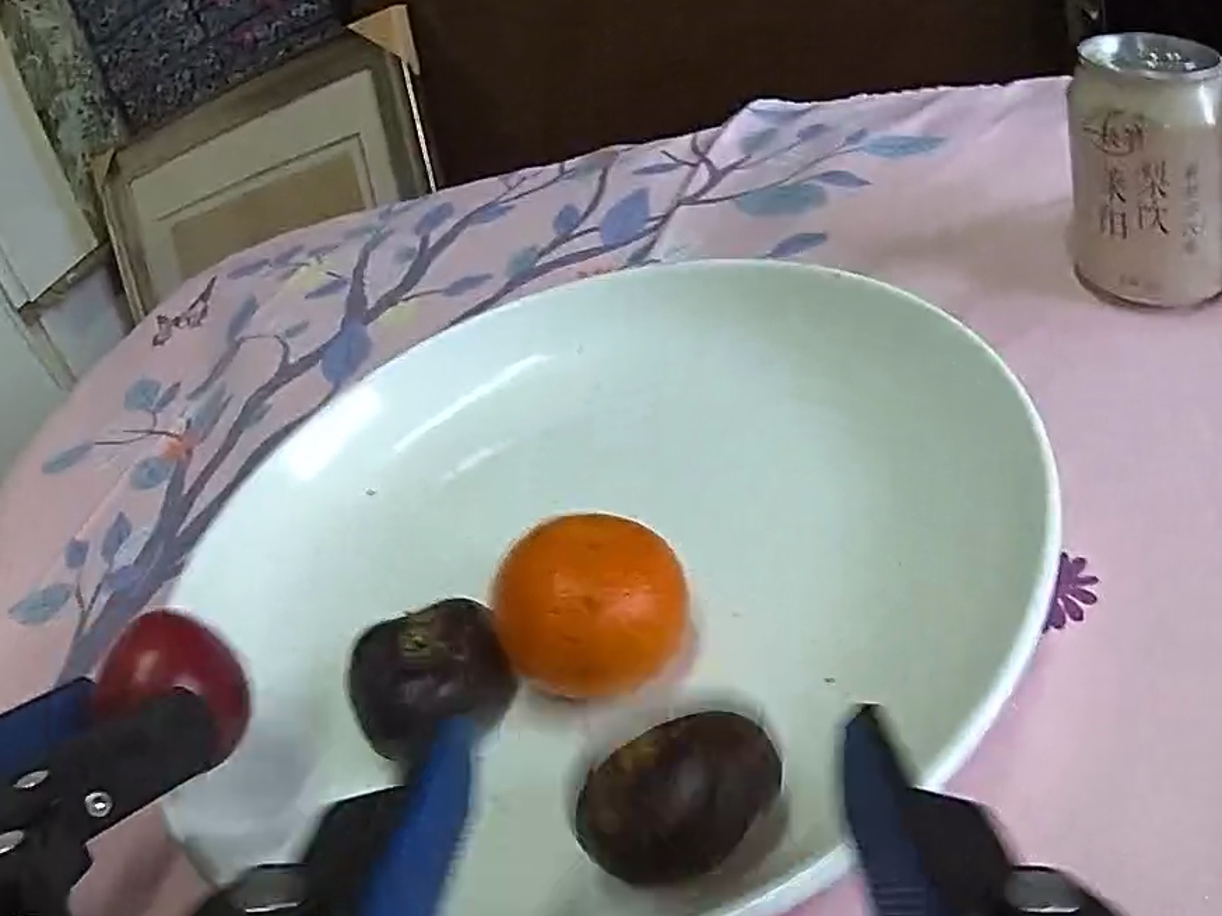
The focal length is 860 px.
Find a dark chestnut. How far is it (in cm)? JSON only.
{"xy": [681, 793], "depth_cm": 15.9}
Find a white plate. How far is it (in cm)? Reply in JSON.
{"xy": [845, 466], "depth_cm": 25.0}
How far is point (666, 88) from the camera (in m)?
0.994
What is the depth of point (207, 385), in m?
0.442
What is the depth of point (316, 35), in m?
1.105
